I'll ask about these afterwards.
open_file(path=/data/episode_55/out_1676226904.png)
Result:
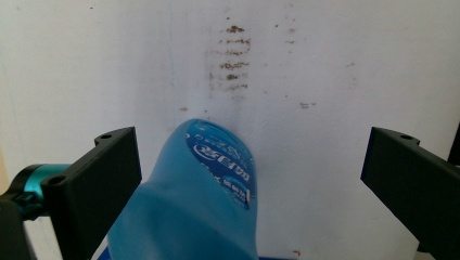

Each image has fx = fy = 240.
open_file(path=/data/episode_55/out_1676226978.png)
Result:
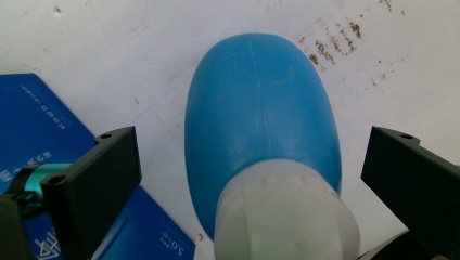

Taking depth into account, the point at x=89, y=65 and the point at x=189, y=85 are 94 millimetres apart.
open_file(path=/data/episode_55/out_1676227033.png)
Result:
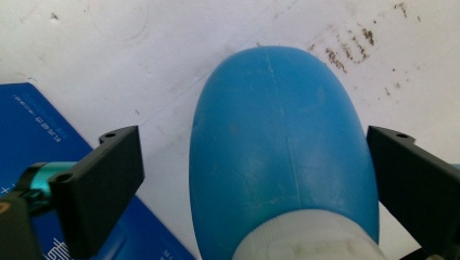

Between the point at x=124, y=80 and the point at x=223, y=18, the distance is 103 millimetres.
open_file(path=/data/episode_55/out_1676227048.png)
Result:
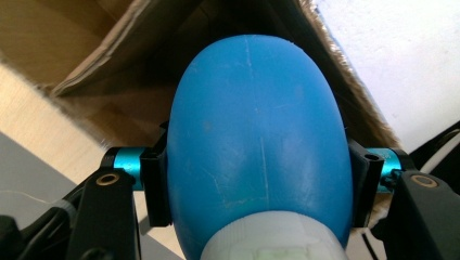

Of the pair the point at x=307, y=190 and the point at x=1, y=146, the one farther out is the point at x=1, y=146.
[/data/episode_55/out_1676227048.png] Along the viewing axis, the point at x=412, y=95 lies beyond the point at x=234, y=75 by 197 millimetres.
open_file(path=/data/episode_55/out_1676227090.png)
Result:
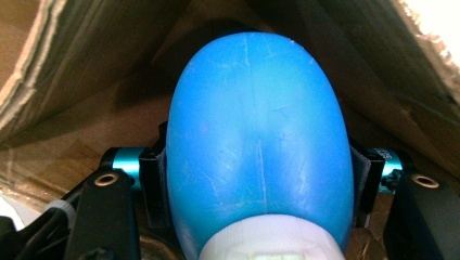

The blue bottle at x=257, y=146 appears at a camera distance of 66 millimetres.
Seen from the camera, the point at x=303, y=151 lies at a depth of 67 millimetres.
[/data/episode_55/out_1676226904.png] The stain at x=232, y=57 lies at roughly 234 millimetres from the camera.
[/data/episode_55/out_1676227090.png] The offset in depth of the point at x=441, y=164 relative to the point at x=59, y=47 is 32 millimetres.
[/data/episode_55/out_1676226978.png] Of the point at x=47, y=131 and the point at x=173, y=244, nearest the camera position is the point at x=47, y=131.
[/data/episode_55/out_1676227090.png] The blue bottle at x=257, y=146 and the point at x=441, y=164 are 75 millimetres apart.
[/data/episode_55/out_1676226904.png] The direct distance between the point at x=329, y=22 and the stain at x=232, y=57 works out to 98 millimetres.
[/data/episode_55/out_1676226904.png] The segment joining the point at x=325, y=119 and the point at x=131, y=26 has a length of 217 millimetres.
